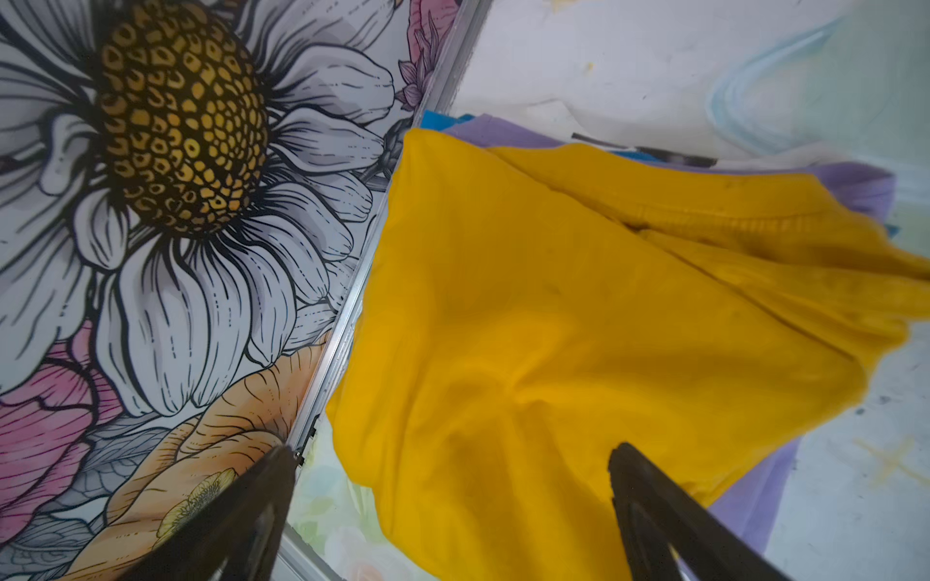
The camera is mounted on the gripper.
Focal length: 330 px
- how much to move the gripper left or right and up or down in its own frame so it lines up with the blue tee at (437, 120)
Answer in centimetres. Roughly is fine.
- Left 1 cm, then up 8 cm
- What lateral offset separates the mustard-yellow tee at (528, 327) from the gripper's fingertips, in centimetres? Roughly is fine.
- Right 4 cm
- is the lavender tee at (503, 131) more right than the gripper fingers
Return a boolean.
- True
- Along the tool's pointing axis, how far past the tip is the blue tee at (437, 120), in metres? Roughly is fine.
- 0.19 m
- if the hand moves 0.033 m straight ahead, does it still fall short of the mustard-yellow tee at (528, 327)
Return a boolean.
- True
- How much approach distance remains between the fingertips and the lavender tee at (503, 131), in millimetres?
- 162 mm
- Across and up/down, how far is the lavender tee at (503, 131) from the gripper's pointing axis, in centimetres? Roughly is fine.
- Right 3 cm, then up 7 cm
